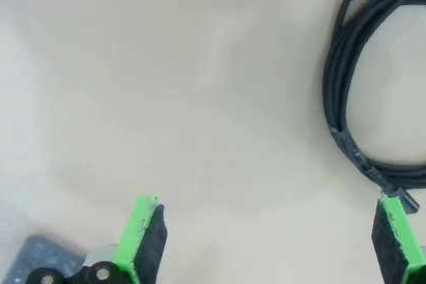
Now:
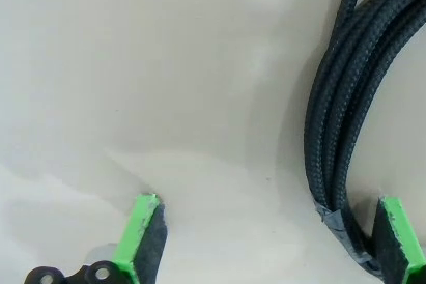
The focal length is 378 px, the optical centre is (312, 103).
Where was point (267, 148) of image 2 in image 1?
[301, 104]
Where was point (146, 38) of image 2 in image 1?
[237, 50]
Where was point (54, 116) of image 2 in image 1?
[177, 98]
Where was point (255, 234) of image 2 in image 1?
[295, 160]
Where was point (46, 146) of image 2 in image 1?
[169, 118]
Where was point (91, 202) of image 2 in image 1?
[196, 151]
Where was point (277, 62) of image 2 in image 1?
[304, 57]
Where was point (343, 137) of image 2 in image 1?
[341, 91]
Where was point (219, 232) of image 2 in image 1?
[274, 161]
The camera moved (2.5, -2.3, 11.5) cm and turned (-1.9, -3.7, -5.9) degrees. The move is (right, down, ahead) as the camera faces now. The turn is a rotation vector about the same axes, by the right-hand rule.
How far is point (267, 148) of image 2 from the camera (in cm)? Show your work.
Same point in image 1: (301, 104)
Lens distortion: small
With the camera's turn undone = (301, 104) rotated by (1.9, 3.7, 5.9) degrees = (326, 92)
Disparity in x = 326 - 267 = 59 px
Pixels from centre = 326 - 312 = 14 px
Depth = (focal length · move right - pixels from centre · move ahead) / disparity = (378 · 2.5 - 14 · 11.5) / 59 = (945 - 161) / 59 = 784 / 59 = 13.3 cm
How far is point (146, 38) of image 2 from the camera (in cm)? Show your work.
Same point in image 1: (237, 50)
Lens distortion: too large to triangulate
Depth ≈ 10.8 cm
